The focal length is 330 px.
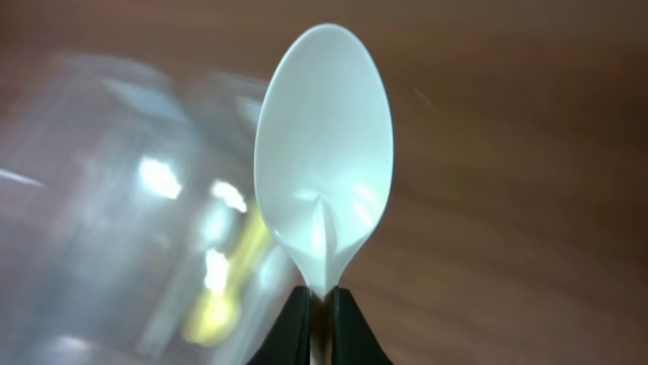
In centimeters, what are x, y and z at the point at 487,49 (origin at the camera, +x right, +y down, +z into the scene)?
(20.7, -16.4, 40.5)

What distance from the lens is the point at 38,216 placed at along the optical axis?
41.4cm

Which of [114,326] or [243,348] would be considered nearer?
[243,348]

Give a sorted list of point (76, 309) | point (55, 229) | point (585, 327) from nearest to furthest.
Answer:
point (585, 327), point (76, 309), point (55, 229)

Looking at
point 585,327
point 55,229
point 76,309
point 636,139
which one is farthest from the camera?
point 55,229

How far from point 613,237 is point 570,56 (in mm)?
216

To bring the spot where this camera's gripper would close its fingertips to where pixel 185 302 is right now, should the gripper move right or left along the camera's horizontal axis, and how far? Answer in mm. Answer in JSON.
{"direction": "left", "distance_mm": 139}

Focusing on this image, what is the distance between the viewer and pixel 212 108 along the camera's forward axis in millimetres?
439

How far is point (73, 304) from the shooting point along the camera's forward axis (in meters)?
0.356

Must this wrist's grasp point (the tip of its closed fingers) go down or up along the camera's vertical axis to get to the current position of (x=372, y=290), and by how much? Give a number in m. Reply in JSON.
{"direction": "down", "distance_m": 0.069}

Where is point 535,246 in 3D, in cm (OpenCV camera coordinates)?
(19.9, 6.1, 30.3)

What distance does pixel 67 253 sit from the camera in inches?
15.13

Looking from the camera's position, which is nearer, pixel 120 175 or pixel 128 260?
pixel 128 260

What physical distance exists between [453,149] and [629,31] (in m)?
0.254

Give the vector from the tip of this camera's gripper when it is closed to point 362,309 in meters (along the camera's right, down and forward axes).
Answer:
(0.039, 0.085, 0.211)

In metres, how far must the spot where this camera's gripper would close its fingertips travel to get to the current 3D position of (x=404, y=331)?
0.234

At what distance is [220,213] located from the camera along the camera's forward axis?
37.2 cm

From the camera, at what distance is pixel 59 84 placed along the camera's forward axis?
51.6 centimetres

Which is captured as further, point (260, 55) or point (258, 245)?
point (260, 55)

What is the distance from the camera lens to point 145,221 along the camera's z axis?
0.385 meters

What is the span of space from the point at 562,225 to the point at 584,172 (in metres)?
0.063

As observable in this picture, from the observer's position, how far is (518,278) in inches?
11.61

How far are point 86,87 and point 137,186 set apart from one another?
0.726 ft

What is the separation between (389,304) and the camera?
0.997 feet

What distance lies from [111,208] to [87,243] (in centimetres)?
4.8

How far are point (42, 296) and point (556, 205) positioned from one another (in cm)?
55.6

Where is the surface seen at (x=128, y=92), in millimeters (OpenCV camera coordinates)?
(-284, -130, 480)
